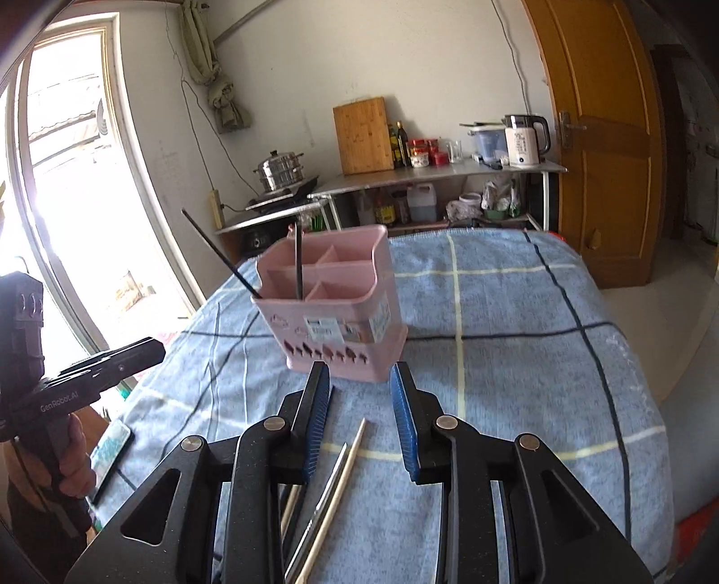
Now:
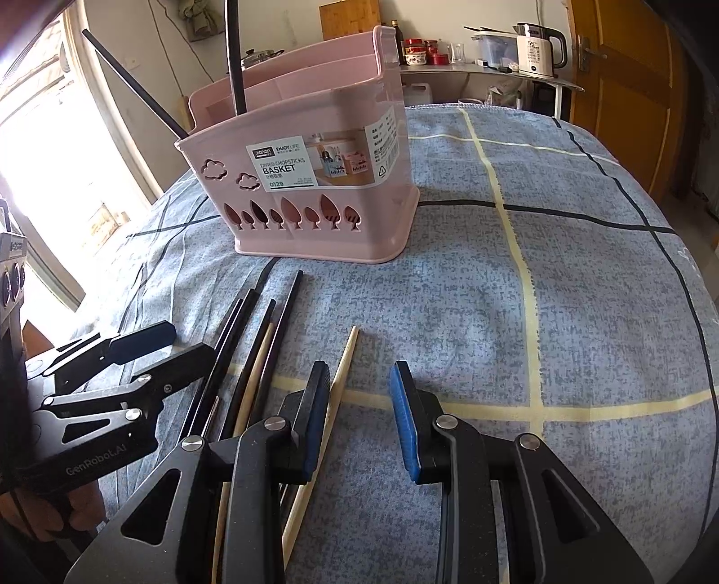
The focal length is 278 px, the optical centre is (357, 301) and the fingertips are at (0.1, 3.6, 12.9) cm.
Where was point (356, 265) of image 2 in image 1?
[366, 384]
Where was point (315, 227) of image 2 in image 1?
[342, 360]
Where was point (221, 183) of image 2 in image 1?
[283, 328]
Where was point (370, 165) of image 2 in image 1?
[372, 335]
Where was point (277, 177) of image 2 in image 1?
[321, 334]
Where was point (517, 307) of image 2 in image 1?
[453, 406]
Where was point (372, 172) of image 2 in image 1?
[373, 338]
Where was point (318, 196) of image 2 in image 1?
[344, 347]
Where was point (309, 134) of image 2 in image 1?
[340, 318]
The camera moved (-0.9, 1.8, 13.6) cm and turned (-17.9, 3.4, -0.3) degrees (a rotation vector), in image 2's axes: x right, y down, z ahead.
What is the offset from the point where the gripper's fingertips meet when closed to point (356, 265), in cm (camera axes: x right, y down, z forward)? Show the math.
Same point in image 1: (366, 384)
Lens distortion: too large to triangulate
Estimated depth: about 17.6 cm
Right of the camera = (x - centre x) * depth / focal length = (356 - 357) * 17.6 / 278 = -0.1 cm
Down from the camera = (y - centre y) * depth / focal length = (265 - 301) * 17.6 / 278 = -2.3 cm
From the fingertips = (right, down, depth) - fingertips = (-0.1, -2.3, 17.6) - (0.1, 3.6, 12.9) = (-0.2, -5.9, 4.7) cm
Between the fingers? no
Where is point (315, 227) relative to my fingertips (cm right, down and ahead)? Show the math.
Same point in image 1: (342, 360)
Lens distortion: too large to triangulate
Estimated depth: about 17.7 cm
Right of the camera: about -2.8 cm
Down from the camera: about -4.9 cm
From the fingertips = (right, down, depth) - fingertips = (-2.8, -4.9, 17.7) - (0.1, 3.6, 12.9) = (-2.9, -8.5, 4.8) cm
Between the fingers? no
